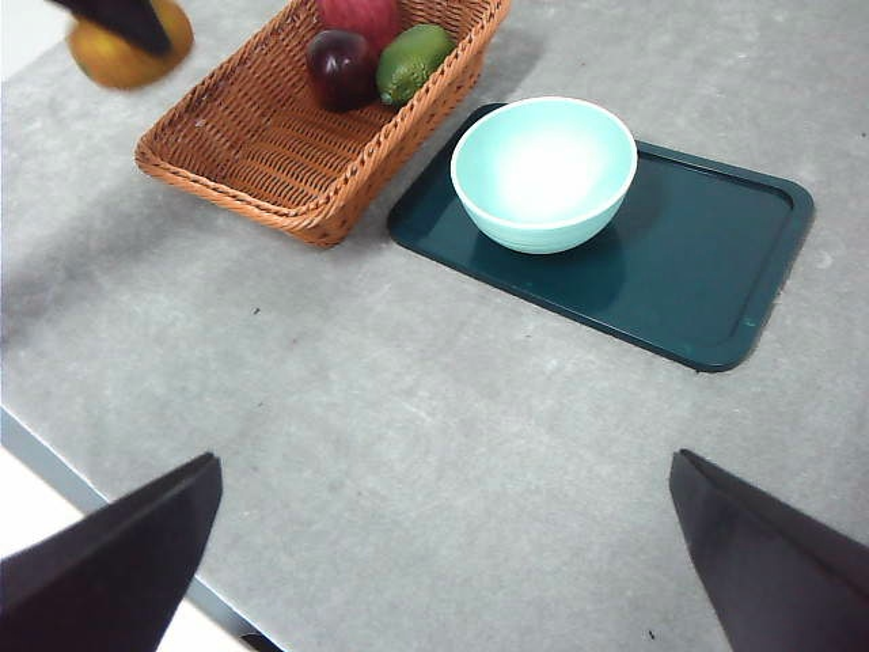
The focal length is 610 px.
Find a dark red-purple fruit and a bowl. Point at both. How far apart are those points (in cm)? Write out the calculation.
Dark red-purple fruit: pixel (340, 69), depth ≈ 49.1 cm
Bowl: pixel (543, 171), depth ≈ 45.0 cm
Difference in the image plane ≈ 18.1 cm
Depth difference = 49.1 - 45.0 = 4.1 cm
Total distance = √(difference in the image plane² + depth difference²) = √(18.1² + 4.1²) = 18.6 cm
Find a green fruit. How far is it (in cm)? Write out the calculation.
Location: (412, 61)
Opposite edges: (379, 94), (440, 26)
Size in the image = √((440 - 379)² + (94 - 26)²) = 91 px
True size ≈ 7.6 cm
Depth = focal length × true size / size in the image = 610 × 7.6 / 91 = 50.9 cm
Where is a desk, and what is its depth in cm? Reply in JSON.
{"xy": [408, 448], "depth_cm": 36.6}
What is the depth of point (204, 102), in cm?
50.1
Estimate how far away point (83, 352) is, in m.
0.445
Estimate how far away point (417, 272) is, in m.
0.440
